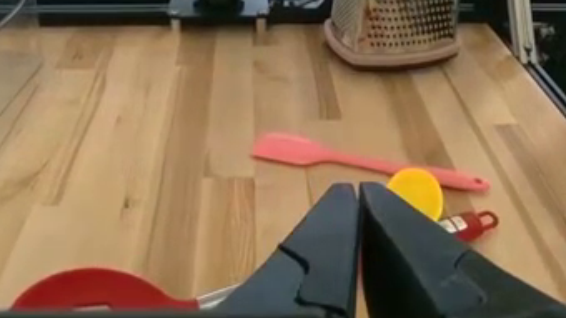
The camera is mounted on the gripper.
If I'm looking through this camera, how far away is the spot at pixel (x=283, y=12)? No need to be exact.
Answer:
Depth: 70cm.
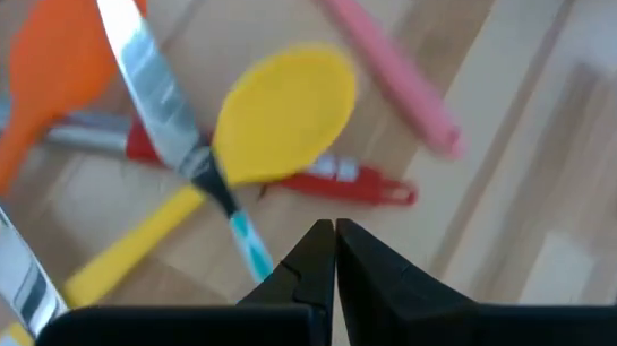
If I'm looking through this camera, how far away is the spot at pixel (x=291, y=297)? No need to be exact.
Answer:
Depth: 6cm.
